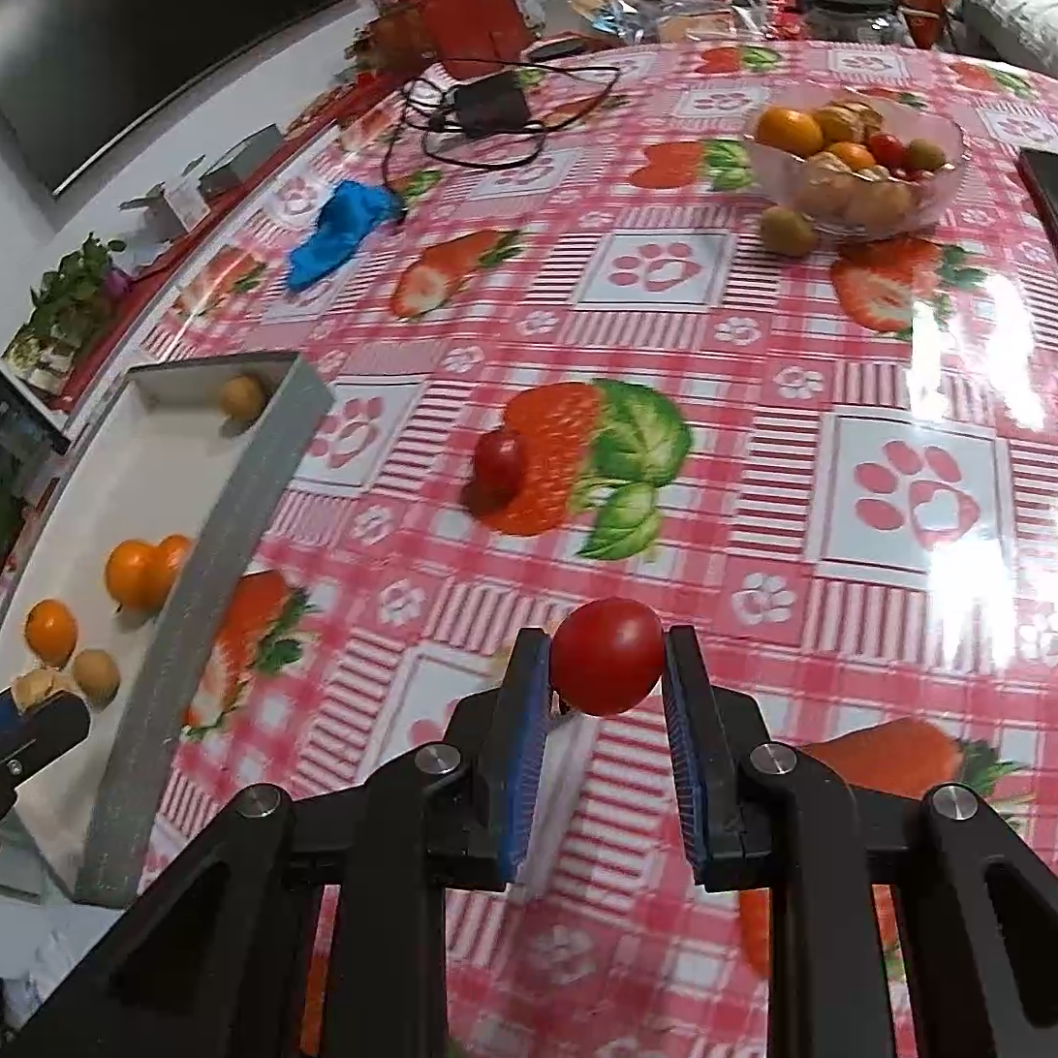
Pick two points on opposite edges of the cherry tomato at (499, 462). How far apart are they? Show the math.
Actual size ≈ 2.7 cm
Opposite edges: (499, 428), (499, 501)
Apparent size = 501 − 428 = 73 px
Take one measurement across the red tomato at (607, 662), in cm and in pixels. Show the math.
Actual size ≈ 2.4 cm
Opposite edges: (607, 598), (607, 715)
Apparent size = 715 − 598 = 117 px
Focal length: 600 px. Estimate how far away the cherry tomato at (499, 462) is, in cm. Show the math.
Depth = focal length × actual size ÷ apparent size = 600 × 2.7 ÷ 73 = 22.2 cm
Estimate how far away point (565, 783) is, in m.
0.16
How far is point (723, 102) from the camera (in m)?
0.41
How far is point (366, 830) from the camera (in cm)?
6.3
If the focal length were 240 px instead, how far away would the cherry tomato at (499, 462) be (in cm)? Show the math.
Depth = focal length × actual size ÷ apparent size = 240 × 2.7 ÷ 73 = 8.9 cm
